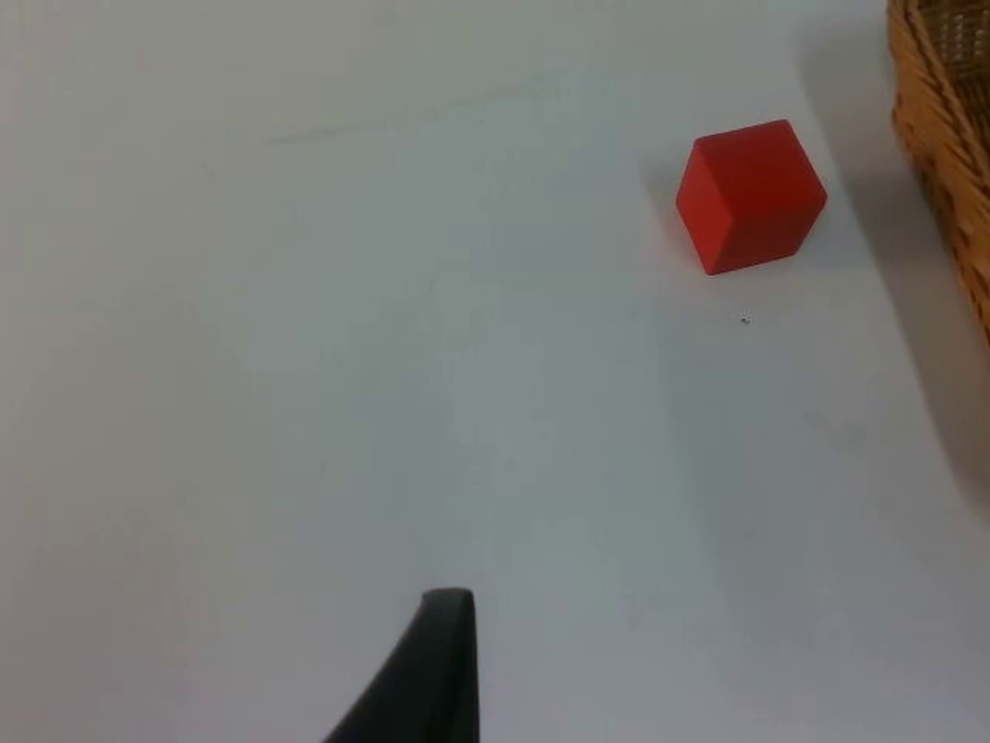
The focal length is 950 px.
Determine whether the red cube at pixel (751,197) is wider than 0.084 metres. Answer in JSON. Answer: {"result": false}
What's the depth to the red cube at pixel (751,197) (m)? Answer in JSON. Answer: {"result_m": 0.433}
Need depth of the basket at pixel (939,37) from the camera. (in m) Answer in JSON. Answer: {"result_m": 0.494}
